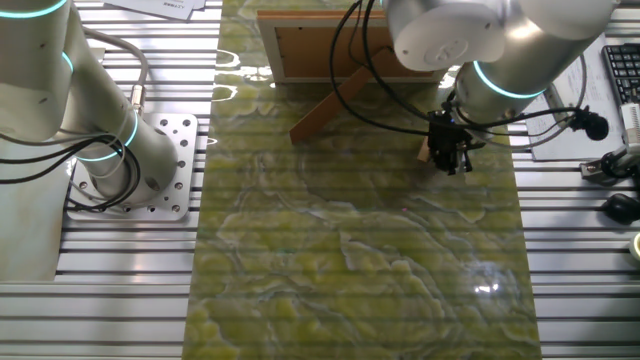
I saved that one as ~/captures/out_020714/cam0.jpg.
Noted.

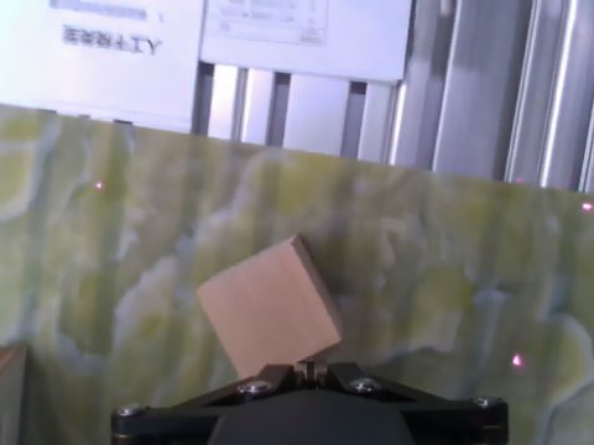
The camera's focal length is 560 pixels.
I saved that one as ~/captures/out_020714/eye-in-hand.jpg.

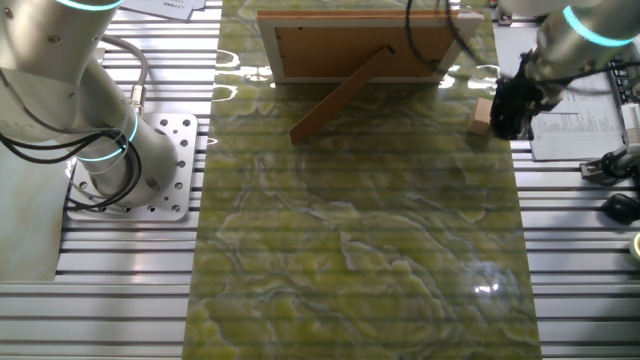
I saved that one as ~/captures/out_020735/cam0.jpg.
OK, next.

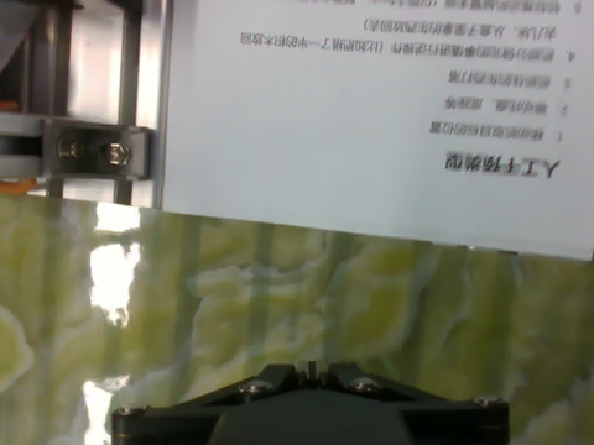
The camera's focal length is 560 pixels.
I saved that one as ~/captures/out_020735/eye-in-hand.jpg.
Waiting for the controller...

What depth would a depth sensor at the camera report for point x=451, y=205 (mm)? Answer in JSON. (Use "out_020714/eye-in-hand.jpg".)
{"result_mm": 289}
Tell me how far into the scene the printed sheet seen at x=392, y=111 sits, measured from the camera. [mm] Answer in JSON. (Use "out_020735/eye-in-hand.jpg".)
{"result_mm": 266}
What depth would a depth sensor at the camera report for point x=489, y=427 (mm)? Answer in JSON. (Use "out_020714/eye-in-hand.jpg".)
{"result_mm": 116}
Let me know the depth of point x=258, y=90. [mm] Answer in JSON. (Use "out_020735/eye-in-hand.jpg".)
{"result_mm": 280}
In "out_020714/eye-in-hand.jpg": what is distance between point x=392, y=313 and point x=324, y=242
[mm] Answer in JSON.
{"result_mm": 53}
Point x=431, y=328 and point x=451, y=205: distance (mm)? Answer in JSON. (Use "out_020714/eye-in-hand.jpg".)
{"result_mm": 66}
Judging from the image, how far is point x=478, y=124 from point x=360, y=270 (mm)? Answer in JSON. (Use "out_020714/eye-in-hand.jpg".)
{"result_mm": 98}
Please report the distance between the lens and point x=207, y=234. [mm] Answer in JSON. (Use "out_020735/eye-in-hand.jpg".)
{"result_mm": 292}
